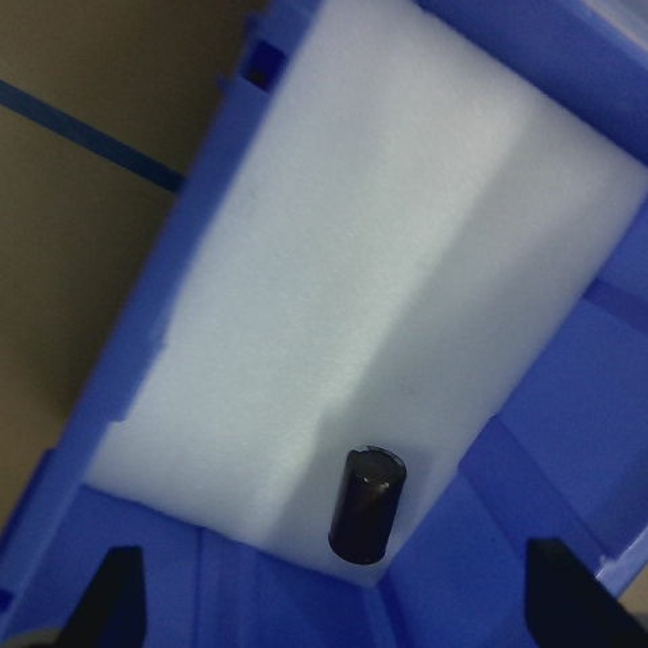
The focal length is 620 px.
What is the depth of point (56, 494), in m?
0.227
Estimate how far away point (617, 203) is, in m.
0.316
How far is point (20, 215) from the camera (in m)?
0.310
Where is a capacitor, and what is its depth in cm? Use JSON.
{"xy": [375, 473], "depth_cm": 34.0}
